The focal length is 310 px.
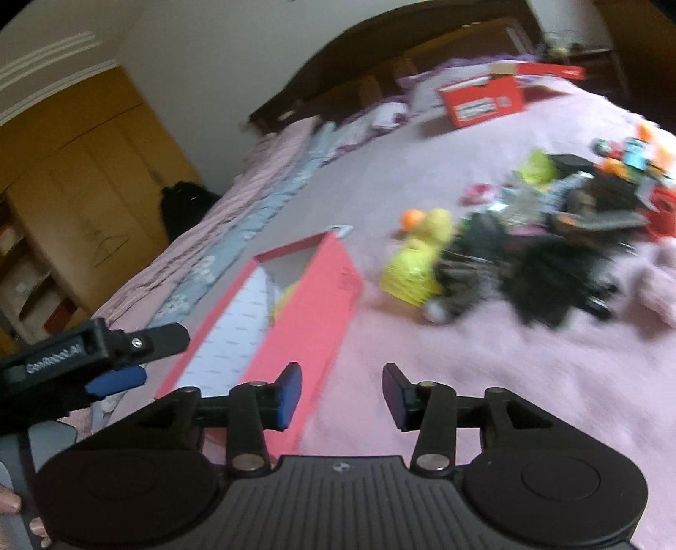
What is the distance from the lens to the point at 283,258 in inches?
19.78

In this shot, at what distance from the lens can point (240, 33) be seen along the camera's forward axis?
5.290 feet

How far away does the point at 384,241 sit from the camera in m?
0.528

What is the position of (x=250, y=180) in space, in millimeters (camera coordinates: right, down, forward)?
(-436, -540, 1392)

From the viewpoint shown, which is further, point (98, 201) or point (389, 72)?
point (98, 201)

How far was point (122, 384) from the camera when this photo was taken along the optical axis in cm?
19.7

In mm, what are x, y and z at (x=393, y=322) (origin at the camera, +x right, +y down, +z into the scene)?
(60, 34, 360)

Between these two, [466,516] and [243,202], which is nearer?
[466,516]

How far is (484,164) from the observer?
56.7 cm

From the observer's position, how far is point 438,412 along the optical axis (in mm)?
77

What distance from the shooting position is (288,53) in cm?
168.6

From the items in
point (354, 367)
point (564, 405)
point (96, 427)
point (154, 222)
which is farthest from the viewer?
point (154, 222)

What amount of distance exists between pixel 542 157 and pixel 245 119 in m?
2.398

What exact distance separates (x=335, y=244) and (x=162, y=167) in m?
2.759

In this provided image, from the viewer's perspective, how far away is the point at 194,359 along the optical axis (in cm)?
40.0

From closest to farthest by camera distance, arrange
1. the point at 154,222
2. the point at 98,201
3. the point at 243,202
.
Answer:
the point at 243,202, the point at 98,201, the point at 154,222

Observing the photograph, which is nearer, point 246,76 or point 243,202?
point 243,202

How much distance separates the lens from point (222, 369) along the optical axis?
1.410 ft

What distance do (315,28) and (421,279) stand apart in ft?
6.868

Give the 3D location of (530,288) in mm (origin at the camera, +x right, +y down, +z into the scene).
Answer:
(182, -5, 265)

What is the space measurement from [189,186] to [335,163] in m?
1.776

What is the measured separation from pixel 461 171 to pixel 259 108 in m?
2.056

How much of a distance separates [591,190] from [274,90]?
7.513 feet
